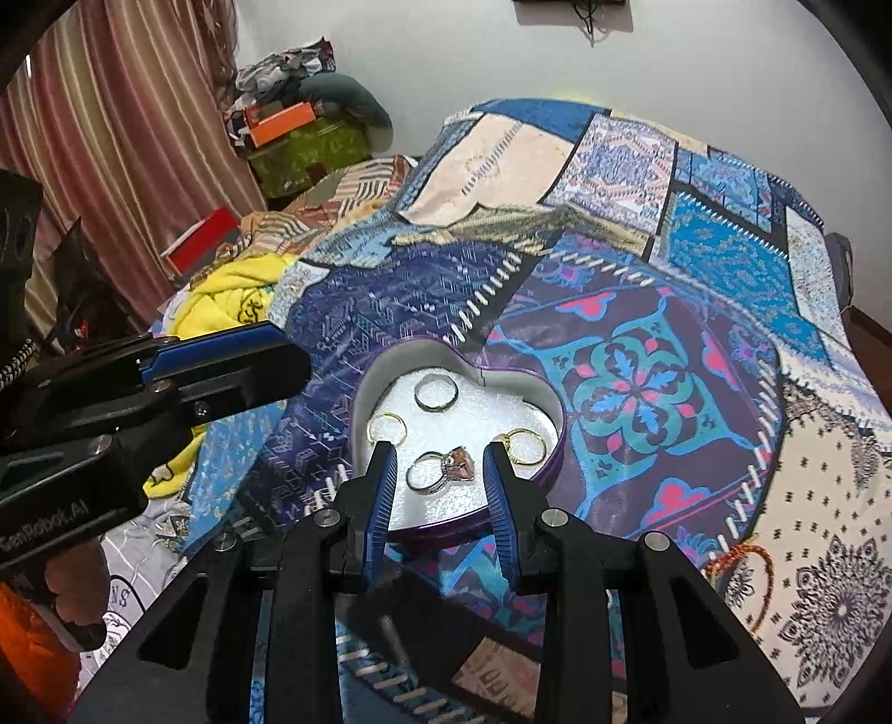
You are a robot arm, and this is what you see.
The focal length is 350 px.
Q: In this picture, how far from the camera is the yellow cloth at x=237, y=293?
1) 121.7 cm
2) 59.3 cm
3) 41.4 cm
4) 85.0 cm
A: 3)
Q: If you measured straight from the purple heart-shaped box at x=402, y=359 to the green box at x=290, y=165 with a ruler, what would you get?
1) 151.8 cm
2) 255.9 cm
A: 1)
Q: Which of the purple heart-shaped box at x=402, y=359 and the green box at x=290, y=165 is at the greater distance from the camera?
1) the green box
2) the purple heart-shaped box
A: 1)
